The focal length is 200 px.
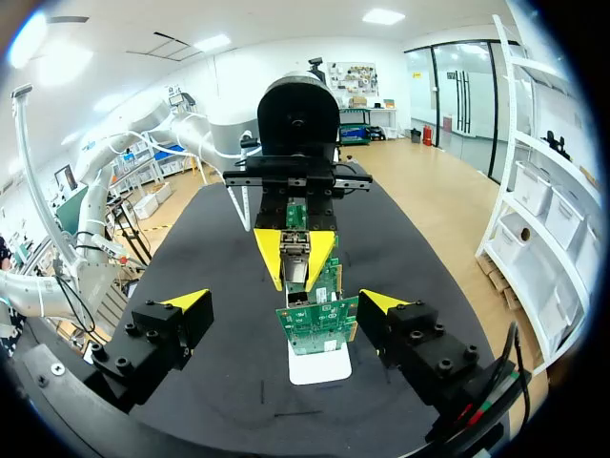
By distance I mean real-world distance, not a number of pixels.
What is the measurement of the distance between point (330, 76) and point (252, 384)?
15.160 feet

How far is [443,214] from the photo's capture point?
1.526 meters

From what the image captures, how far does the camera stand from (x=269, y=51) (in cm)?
301.6

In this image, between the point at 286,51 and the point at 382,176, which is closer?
the point at 382,176

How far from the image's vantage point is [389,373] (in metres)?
0.181

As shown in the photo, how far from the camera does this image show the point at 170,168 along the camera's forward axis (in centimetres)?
421.4

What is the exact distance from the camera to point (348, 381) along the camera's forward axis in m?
0.188

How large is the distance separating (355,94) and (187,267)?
455.5 cm

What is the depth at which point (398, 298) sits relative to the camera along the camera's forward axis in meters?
0.273

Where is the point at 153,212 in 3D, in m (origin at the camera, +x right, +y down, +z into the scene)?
(-2.232, -0.173, 2.688)

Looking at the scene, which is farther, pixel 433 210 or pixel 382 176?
pixel 382 176

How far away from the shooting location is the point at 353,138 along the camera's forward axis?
11.681ft

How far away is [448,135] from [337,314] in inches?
180.74

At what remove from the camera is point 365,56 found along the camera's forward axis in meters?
3.037

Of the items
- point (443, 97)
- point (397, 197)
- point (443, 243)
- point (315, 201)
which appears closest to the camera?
point (315, 201)

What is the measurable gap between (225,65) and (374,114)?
11.289 ft

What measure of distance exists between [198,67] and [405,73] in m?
4.689

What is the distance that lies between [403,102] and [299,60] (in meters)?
2.541

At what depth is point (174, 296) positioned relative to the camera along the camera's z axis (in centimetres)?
34.4

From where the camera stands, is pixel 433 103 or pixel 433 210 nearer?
pixel 433 210

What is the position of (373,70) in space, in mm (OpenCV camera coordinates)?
(1755, -3344, 3205)

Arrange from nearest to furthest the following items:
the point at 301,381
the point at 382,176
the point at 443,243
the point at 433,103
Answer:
the point at 301,381, the point at 443,243, the point at 382,176, the point at 433,103

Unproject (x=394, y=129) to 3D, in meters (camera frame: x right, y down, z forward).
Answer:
(2.284, -2.116, 3.786)
